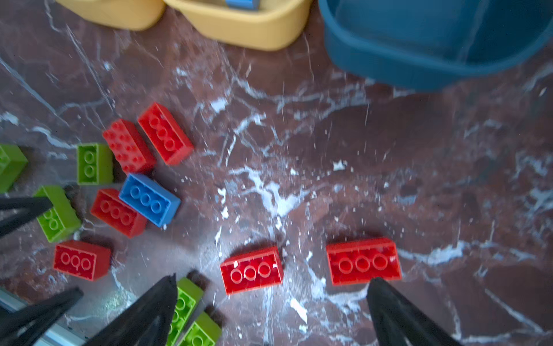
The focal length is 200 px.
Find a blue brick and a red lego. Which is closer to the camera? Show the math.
Blue brick: pixel (150, 199), depth ≈ 23.0 cm
Red lego: pixel (361, 261), depth ≈ 19.2 cm
Comparison: 19.2 < 23.0
Closer: red lego
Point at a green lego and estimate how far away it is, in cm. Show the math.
Position in the image: (95, 156)
Endpoints: (94, 143), (95, 184)
Size in the image = sqrt((95 - 94)^2 + (184 - 143)^2) = 41 px
Real size ≈ 5.0 cm
Distance = focal length * real size / size in the image = 200 * 5.0 / 41 = 24.4 cm
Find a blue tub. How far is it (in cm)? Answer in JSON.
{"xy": [417, 45], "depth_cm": 19.8}
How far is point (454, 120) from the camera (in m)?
0.196
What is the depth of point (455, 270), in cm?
19.5
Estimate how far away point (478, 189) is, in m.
0.192
